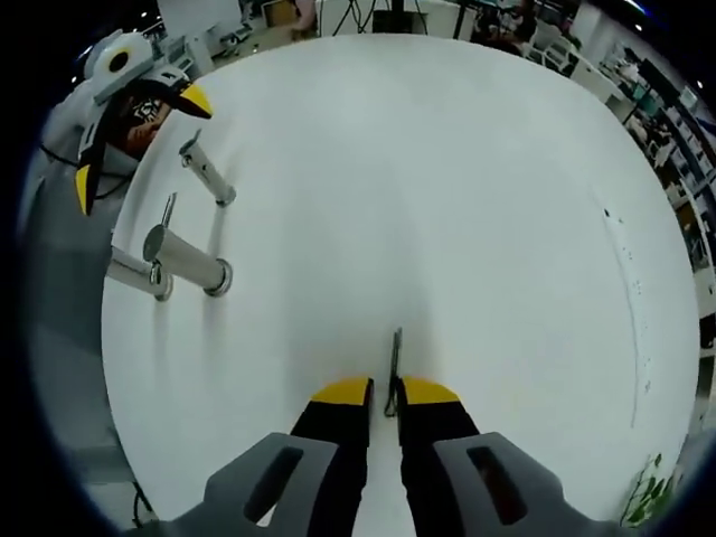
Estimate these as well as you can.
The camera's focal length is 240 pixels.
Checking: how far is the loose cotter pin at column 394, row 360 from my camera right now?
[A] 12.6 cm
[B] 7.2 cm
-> [A] 12.6 cm
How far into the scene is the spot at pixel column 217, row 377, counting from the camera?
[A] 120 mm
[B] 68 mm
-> [A] 120 mm
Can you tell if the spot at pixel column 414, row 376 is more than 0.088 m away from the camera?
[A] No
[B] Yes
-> [B] Yes
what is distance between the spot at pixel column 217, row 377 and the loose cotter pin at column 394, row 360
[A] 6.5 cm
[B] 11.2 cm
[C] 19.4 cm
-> [B] 11.2 cm
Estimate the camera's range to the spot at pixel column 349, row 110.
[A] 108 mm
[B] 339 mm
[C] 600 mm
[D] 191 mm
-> [D] 191 mm
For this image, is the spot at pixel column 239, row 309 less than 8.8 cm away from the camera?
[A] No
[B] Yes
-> [A] No
